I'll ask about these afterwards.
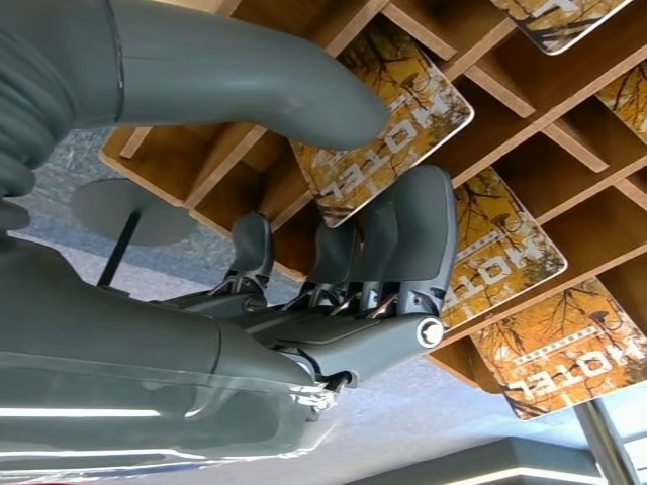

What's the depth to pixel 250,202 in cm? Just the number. 19
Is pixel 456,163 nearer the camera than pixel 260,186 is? yes
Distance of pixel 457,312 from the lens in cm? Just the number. 16
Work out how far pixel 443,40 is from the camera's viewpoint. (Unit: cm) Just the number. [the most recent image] 12
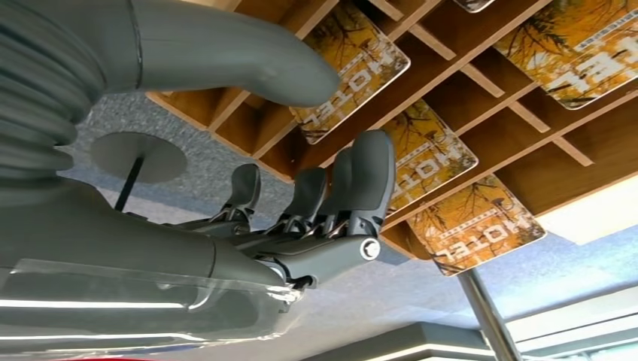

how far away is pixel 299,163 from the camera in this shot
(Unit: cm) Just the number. 20
